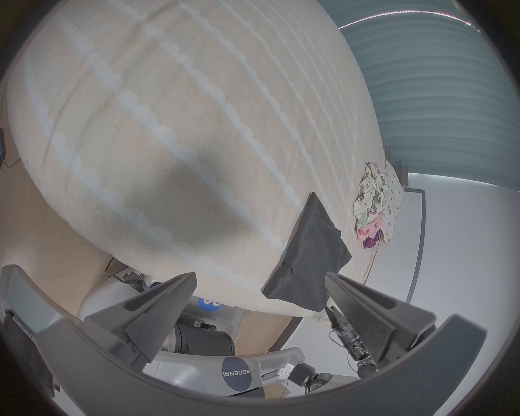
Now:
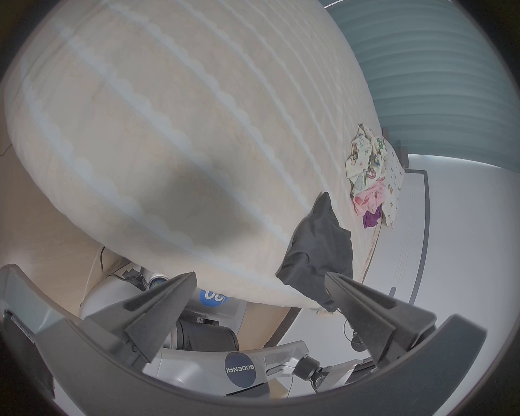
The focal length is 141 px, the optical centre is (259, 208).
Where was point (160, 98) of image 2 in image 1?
[253, 201]
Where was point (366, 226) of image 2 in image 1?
[365, 247]
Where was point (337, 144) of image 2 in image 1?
[349, 192]
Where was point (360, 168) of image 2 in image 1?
[365, 207]
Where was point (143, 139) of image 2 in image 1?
[245, 235]
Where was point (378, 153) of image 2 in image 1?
[380, 190]
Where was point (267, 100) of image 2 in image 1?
[311, 182]
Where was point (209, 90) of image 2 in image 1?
[281, 187]
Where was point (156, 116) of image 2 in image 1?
[252, 217]
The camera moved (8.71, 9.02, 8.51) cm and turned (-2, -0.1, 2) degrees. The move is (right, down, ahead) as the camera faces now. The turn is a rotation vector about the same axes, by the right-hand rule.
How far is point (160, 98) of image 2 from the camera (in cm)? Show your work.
In image 1: (253, 201)
Lens distortion: too large to triangulate
Depth ≈ 9.5 cm
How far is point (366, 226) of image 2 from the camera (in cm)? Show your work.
In image 1: (365, 247)
Lens distortion: too large to triangulate
Depth ≈ 60.1 cm
